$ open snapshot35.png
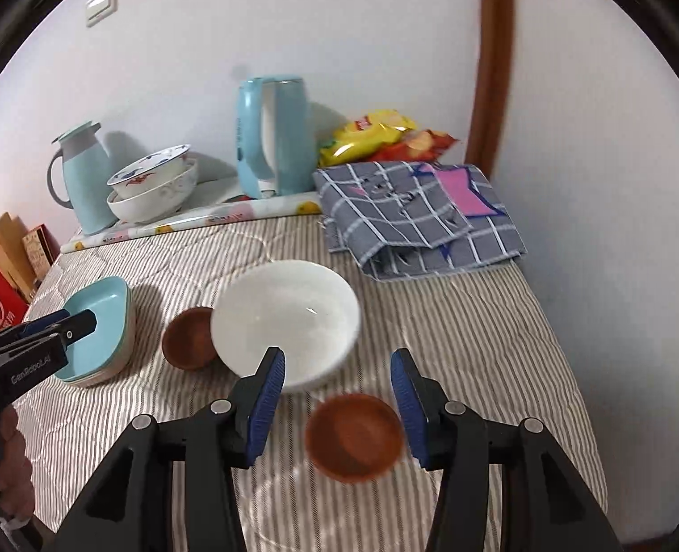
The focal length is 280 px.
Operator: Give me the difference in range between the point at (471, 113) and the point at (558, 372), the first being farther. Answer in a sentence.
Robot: The point at (471, 113) is farther by 26.4 centimeters.
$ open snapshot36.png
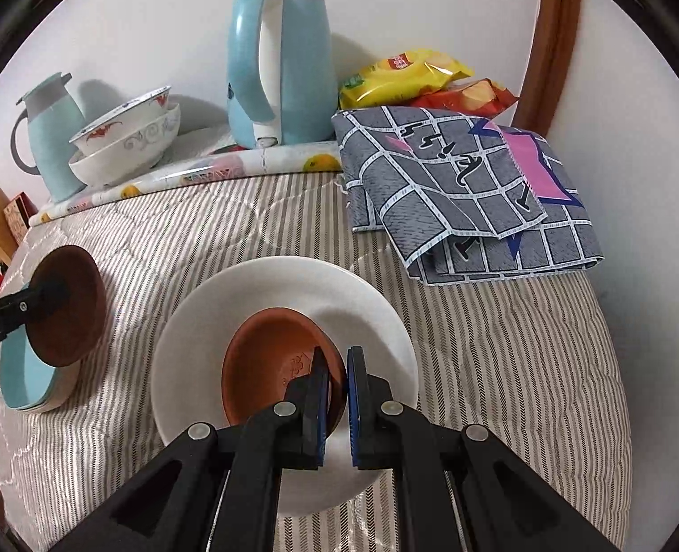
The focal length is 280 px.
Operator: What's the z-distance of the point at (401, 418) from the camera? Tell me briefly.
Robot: Approximately 7.3 centimeters.
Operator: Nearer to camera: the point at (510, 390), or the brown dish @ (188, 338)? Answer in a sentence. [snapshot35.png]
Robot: The point at (510, 390) sits closer.
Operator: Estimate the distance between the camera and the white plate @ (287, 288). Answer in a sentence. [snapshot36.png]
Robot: That's 14.5 centimeters.
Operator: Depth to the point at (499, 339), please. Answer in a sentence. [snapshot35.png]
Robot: It's about 25.8 centimeters away.
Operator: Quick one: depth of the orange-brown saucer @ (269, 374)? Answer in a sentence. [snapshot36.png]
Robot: It's roughly 11.9 centimeters from the lens.
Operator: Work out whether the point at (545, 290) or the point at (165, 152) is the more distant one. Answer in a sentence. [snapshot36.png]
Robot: The point at (165, 152) is further.
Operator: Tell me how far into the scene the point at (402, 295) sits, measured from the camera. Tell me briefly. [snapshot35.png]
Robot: About 30.3 centimeters from the camera.
